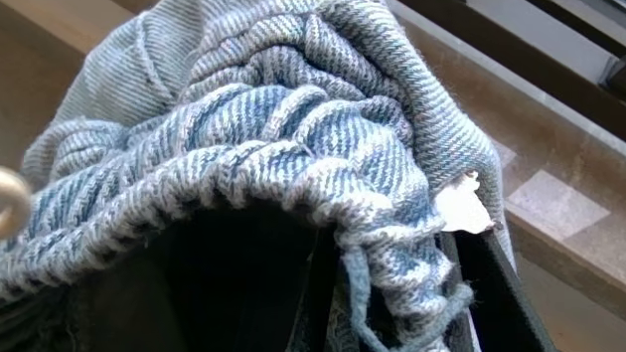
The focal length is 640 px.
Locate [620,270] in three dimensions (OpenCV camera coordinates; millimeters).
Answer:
(218, 67, 440)

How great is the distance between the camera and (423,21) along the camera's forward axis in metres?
0.478

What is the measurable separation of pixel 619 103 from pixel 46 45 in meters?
0.576

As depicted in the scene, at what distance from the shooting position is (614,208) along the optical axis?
1.495 ft

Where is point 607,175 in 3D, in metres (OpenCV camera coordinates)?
(0.217, 0.000, 0.462)

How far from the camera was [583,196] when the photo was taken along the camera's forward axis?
0.457 m

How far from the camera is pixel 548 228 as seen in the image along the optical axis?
447mm

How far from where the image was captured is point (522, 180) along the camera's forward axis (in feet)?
1.494

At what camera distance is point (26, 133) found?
711 mm

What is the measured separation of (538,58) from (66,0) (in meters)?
0.420

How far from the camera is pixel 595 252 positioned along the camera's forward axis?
44.3 centimetres

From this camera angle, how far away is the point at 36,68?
0.735m

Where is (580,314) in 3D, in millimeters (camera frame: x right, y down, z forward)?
(237, 123, 551)

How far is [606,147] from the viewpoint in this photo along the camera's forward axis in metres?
0.469
